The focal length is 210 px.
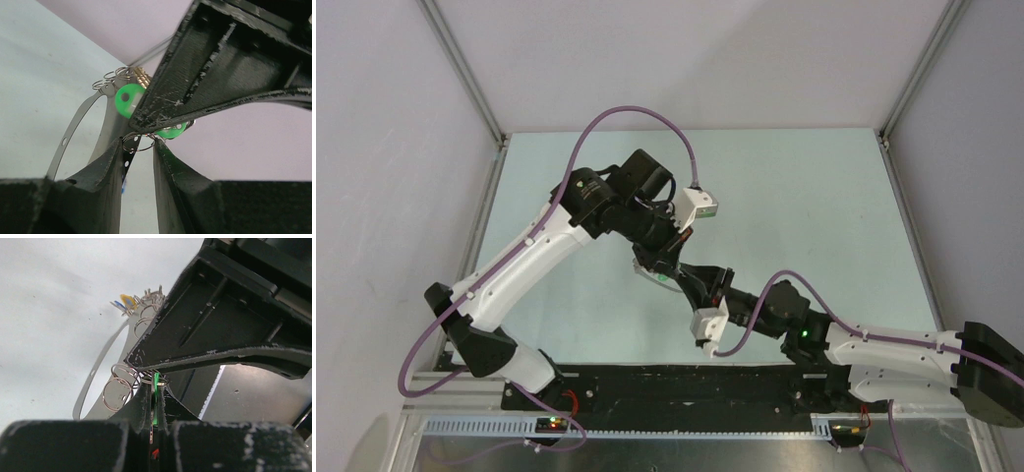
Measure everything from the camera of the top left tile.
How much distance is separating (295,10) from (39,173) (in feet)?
1.22

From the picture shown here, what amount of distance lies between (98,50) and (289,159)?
677mm

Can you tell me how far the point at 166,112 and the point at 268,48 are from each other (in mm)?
62

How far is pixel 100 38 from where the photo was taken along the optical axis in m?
0.78

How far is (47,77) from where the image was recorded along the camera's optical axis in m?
0.44

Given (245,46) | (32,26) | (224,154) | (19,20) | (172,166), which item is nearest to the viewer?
(172,166)

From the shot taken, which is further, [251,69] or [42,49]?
[42,49]

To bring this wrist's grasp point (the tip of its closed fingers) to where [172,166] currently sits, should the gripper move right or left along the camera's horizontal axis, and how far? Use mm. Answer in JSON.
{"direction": "right", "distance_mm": 20}

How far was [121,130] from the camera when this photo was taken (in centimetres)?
14.9

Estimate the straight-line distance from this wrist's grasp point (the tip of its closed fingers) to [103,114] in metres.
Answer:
0.44

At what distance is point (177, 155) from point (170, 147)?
0.04 m

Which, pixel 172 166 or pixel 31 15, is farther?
pixel 31 15

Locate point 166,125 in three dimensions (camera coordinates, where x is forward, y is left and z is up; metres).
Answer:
(0.127, -0.006, -0.005)

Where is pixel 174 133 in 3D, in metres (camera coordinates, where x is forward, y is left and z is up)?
(0.148, -0.013, -0.012)

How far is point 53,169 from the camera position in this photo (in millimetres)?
349

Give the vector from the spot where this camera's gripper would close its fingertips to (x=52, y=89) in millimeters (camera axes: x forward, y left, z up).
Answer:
(287, 211, 77)

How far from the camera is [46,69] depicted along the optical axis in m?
0.45

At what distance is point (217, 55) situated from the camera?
0.387 feet

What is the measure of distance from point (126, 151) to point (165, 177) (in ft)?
0.21

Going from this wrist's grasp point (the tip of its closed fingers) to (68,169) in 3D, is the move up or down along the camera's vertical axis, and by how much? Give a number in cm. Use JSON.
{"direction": "down", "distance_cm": 8.2}

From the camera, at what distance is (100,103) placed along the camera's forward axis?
0.57 meters

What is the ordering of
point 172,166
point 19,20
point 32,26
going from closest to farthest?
point 172,166 < point 19,20 < point 32,26

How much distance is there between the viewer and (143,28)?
2.653 ft

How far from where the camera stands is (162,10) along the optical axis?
76.0 centimetres

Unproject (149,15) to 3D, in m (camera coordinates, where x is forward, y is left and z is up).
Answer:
(0.760, 0.024, 0.369)

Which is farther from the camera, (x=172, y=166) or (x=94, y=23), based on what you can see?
(x=94, y=23)

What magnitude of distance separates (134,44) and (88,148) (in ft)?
1.83
